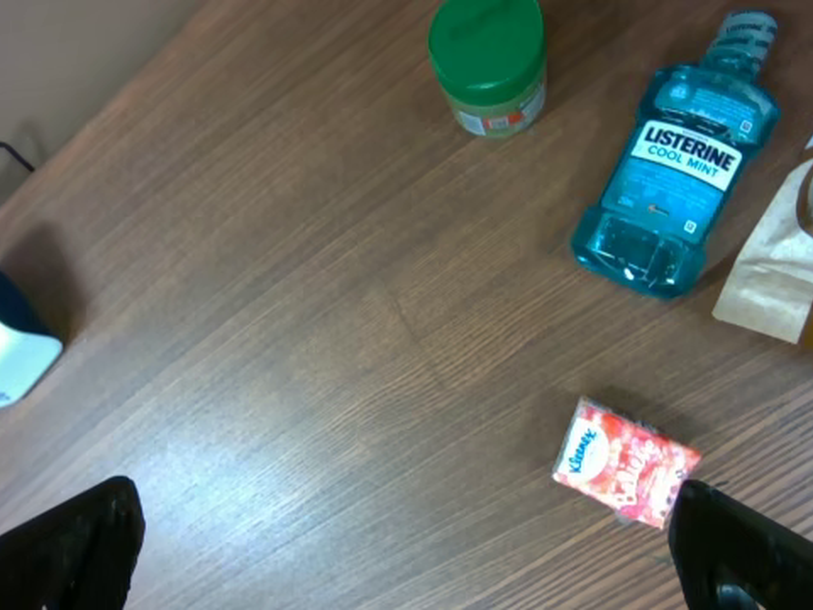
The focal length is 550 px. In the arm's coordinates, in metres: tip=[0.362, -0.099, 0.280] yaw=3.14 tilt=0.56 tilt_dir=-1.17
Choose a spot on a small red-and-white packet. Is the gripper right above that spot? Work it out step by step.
Small red-and-white packet: at (624, 465)
Where the gripper would land: (509, 388)
Gap right in the image ≈ 0.068 m
Gap up in the image ≈ -0.041 m
Image right, in the arm's axes = (cos(yaw), sin(yaw)) = (cos(3.14), sin(3.14)) = (-1.000, 0.002)
Image up, in the arm's axes = (-sin(yaw), cos(yaw)) = (-0.002, -1.000)
Move = gap right × image right + gap up × image up = 0.068 × (-1.000, 0.002) + (-0.041) × (-0.002, -1.000) = (-0.068, 0.041) m
Target = tip + move = (0.362, -0.099) + (-0.068, 0.041) = (0.294, -0.058) m
Length of the move = √((-0.068)² + 0.041²) = 0.079 m
Lined up (within 0.02 m)? 0.079 ≥ 0.02, so no
